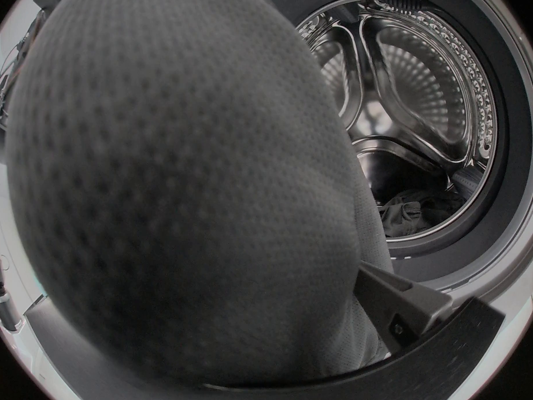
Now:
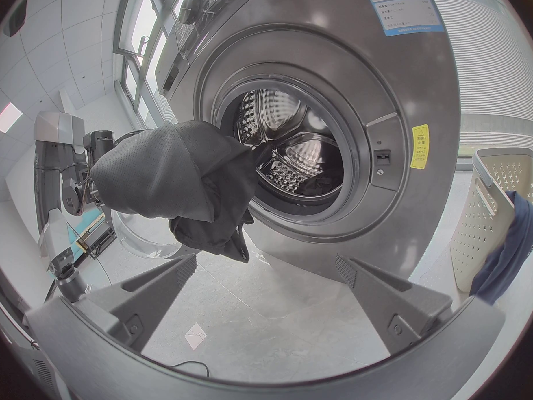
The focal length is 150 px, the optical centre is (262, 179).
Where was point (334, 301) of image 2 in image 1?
out of view
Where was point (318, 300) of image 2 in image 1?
out of view
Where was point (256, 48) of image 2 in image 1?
out of view
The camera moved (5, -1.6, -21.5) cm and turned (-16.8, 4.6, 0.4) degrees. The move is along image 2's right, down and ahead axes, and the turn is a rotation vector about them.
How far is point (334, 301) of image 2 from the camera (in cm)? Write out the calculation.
In image 1: out of view, so can't triangulate
Depth by eye ≈ 36.8 cm
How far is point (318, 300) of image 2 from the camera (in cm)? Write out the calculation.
In image 1: out of view, so can't triangulate
Depth by eye ≈ 39.5 cm
